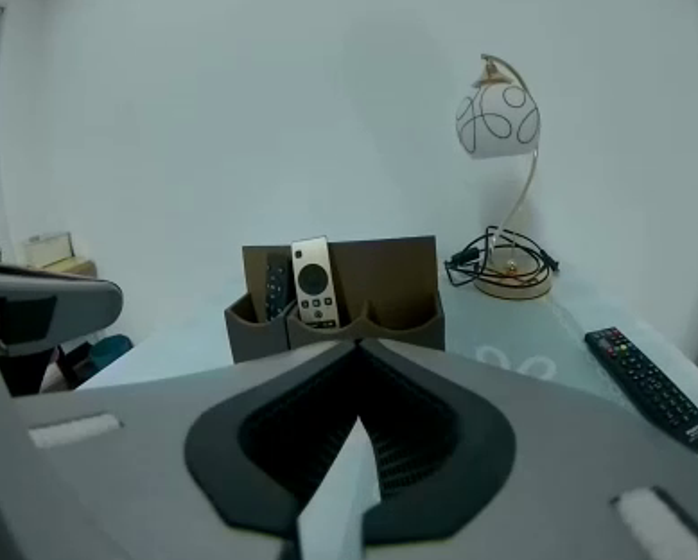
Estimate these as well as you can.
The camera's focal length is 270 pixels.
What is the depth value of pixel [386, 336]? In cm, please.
about 27.0 cm

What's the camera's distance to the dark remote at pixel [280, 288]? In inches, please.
about 12.4 in

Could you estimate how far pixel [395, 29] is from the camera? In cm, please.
about 44.6 cm

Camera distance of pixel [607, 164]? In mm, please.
about 450 mm

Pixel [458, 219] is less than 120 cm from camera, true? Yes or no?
yes

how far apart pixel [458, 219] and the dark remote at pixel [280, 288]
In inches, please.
about 18.6 in

